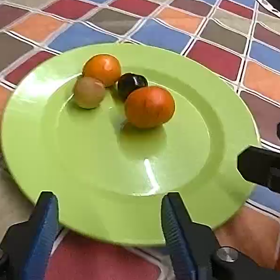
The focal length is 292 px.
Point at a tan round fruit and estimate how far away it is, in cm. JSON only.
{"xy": [89, 93], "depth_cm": 24.6}
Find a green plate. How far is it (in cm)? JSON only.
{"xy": [112, 174], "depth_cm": 21.6}
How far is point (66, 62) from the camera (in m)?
0.284
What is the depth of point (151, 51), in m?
0.309
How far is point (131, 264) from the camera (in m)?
0.173
